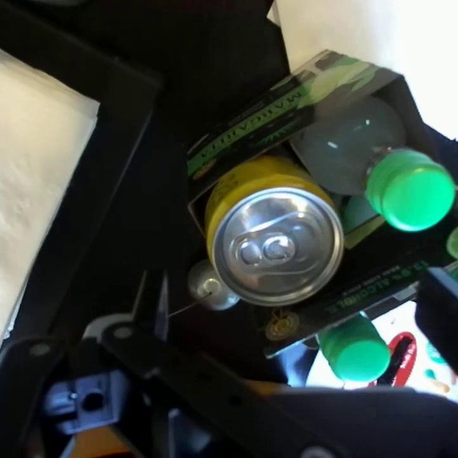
How about the can at pixel (275,236), does it exceed 10 centimeters across?
A. No
B. Yes
A
If you stretched a string from the bottle at pixel (353,154) straight to the can at pixel (275,236), how long would it be?
A. 1 centimeter
B. 2 centimeters
C. 7 centimeters
D. 3 centimeters
C
